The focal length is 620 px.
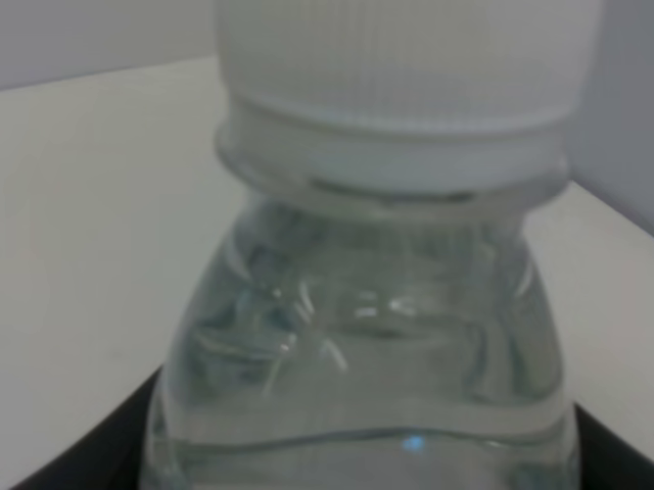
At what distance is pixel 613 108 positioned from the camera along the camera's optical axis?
1.034ft

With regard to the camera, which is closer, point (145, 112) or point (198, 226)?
point (198, 226)

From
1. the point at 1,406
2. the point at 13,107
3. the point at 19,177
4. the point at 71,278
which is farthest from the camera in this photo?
the point at 13,107

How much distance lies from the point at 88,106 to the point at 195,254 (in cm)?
17.0

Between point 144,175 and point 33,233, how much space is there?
0.07 meters

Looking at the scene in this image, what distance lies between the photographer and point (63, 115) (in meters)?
0.39

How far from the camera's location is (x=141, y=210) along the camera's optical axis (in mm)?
319

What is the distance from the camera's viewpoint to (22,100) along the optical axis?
15.99 inches

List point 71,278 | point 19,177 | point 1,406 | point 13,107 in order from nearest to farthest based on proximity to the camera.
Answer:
1. point 1,406
2. point 71,278
3. point 19,177
4. point 13,107

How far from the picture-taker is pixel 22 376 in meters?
0.24

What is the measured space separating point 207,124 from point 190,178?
0.06 meters

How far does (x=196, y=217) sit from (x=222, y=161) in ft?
0.19

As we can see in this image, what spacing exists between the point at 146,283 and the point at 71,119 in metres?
0.16

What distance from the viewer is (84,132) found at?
14.87 inches

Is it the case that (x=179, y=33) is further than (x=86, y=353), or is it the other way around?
(x=179, y=33)

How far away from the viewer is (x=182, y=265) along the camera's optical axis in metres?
0.29

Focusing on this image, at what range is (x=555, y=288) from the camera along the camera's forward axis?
0.937 feet

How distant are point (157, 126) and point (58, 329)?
6.58 inches

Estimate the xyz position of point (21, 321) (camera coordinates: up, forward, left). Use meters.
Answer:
(-0.032, 0.261, 0.128)

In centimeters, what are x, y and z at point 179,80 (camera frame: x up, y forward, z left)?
(11.5, 43.6, 10.4)

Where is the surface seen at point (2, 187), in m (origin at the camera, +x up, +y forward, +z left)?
(0.030, 0.331, 0.172)

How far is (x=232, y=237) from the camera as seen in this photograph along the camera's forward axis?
311 millimetres

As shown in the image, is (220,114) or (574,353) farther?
(220,114)
